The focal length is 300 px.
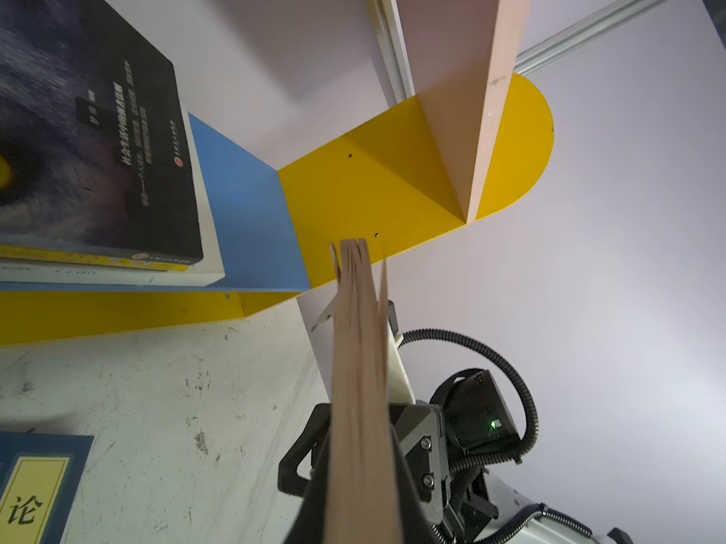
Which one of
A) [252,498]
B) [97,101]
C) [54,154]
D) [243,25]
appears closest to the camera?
[54,154]

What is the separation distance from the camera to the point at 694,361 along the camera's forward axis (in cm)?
58.7

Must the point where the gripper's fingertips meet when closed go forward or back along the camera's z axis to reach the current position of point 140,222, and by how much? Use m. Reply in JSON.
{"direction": "forward", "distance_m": 0.073}

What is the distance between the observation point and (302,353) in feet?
2.222

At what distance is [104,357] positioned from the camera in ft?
1.048

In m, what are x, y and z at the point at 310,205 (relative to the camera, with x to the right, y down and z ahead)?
(-0.085, -0.102, 0.498)

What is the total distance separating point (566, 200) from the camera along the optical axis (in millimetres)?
635

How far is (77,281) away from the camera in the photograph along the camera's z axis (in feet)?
0.597

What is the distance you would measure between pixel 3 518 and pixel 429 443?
11.98 inches

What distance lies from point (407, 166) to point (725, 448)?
77.8 cm

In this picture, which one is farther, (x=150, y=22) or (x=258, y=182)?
(x=258, y=182)

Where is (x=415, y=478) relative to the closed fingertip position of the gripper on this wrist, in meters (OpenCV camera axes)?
(0.013, -0.005, -0.024)

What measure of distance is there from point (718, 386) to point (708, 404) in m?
0.036

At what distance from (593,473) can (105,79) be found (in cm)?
92.4

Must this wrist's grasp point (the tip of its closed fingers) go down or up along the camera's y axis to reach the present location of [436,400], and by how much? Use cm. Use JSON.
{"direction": "down", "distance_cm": 7.1}

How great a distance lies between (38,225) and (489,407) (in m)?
0.321

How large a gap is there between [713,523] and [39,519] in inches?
40.06

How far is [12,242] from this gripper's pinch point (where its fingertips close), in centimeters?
14.8

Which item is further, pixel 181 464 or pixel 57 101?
pixel 181 464

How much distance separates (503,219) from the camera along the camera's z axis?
26.32 inches

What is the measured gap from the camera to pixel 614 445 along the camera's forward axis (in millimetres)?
630

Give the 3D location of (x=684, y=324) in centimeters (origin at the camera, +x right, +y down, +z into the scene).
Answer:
(61.8, 9.4, 58.9)

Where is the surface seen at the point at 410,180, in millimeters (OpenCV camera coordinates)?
(71, -127, 451)

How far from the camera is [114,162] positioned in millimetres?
160

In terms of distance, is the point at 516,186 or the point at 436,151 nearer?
the point at 516,186

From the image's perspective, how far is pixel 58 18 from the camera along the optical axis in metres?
0.142

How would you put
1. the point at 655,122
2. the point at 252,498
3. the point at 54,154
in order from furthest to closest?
the point at 655,122
the point at 252,498
the point at 54,154
